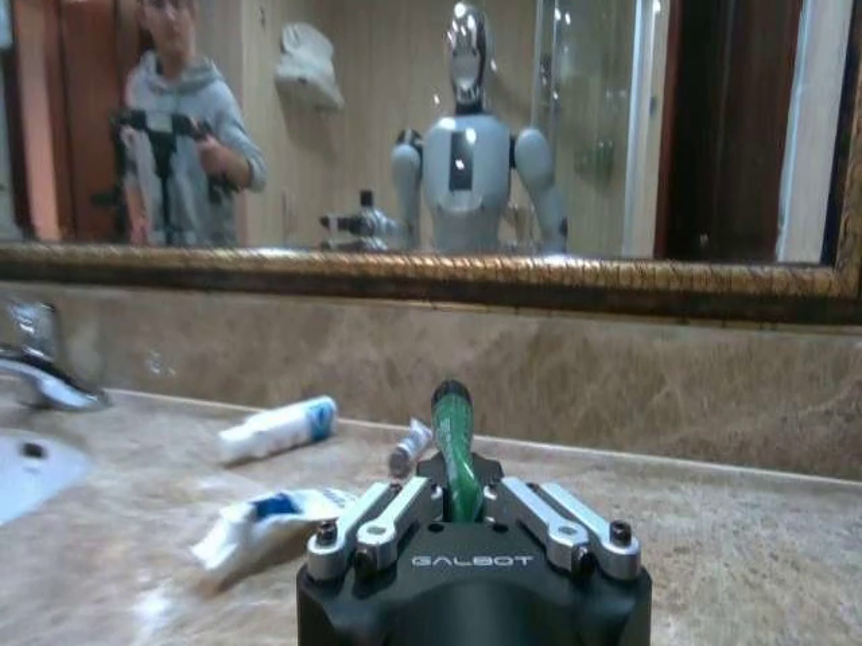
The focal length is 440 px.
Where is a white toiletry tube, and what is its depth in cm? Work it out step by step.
Location: (267, 434)
Edge pixels: (220, 448), (337, 413)
Size in the image = √((337 - 220)² + (448 - 413)²) = 122 px
Physical size ≈ 13.7 cm
Depth = focal length · physical size / size in the image = 440 · 13.7 / 122 = 49.4 cm
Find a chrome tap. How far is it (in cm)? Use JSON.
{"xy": [34, 357], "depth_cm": 61.0}
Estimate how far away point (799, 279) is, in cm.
47.1
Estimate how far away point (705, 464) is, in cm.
52.2
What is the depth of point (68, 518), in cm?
39.2
